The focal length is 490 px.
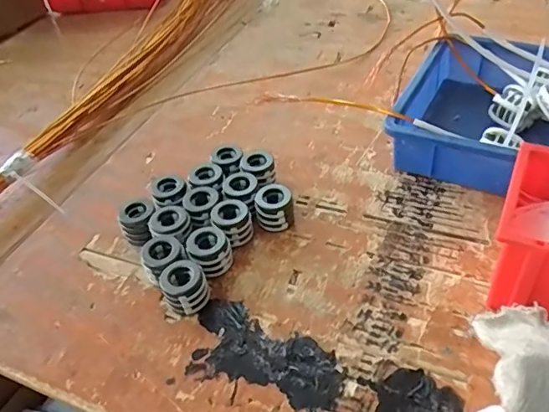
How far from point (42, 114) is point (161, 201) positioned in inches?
18.82

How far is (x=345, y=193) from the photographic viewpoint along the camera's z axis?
0.683 metres

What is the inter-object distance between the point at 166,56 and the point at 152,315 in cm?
66.5

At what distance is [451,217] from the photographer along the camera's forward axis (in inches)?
24.89

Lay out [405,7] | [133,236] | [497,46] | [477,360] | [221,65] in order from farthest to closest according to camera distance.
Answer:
[405,7] → [221,65] → [497,46] → [133,236] → [477,360]

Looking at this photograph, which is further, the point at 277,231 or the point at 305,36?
the point at 305,36

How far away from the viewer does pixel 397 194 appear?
67.0cm

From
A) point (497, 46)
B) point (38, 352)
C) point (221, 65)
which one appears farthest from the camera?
point (221, 65)

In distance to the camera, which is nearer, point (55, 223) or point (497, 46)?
point (55, 223)

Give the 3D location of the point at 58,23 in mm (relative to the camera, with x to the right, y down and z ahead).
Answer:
(-592, -501, 1333)

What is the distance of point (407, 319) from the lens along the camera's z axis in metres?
0.522

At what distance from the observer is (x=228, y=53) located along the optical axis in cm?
101.2

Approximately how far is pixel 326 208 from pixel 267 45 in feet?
1.677

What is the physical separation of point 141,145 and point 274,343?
0.467 m

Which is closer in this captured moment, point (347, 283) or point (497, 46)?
point (347, 283)

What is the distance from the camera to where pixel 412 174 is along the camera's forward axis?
69.5cm

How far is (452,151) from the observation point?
0.634 meters

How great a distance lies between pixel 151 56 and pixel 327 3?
1.517 ft

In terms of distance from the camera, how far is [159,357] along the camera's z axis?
1.709 feet

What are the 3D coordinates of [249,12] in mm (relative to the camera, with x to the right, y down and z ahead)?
(-62, -481, 1215)

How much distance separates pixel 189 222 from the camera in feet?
2.017

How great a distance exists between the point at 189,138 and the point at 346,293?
397 mm

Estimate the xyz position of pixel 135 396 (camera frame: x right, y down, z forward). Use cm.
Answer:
(-14.1, 19.2, 49.1)
